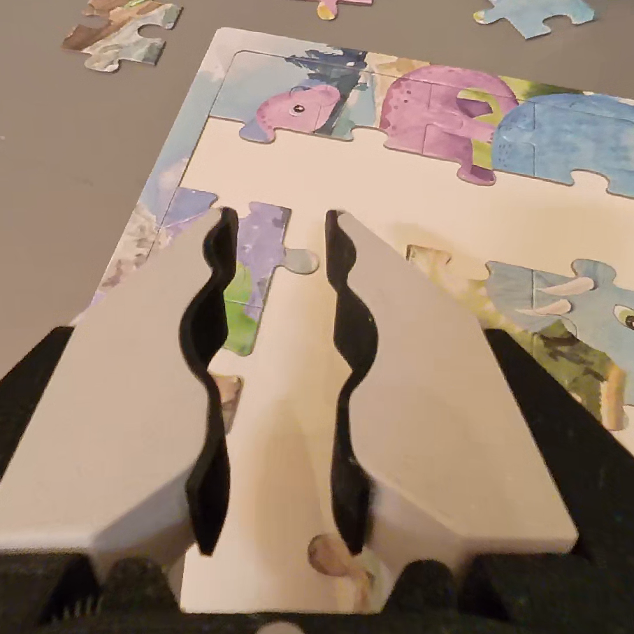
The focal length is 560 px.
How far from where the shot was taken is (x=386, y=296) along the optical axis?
104mm

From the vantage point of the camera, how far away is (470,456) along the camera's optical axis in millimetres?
76

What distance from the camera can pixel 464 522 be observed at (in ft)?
0.225

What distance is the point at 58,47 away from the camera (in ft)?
0.824

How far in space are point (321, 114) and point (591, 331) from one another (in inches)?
5.51

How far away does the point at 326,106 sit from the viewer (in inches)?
9.68

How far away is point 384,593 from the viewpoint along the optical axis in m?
0.165

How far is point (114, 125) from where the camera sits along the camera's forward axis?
0.234 meters

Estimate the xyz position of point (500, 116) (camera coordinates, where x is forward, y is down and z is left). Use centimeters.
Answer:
(25.1, -9.2, -8.1)

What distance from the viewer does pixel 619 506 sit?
0.072m

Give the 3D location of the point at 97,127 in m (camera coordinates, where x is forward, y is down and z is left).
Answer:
(0.232, -0.083, 0.096)

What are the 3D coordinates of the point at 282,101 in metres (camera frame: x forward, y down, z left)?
(0.245, -0.098, 0.017)

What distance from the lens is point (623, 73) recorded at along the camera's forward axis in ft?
0.885
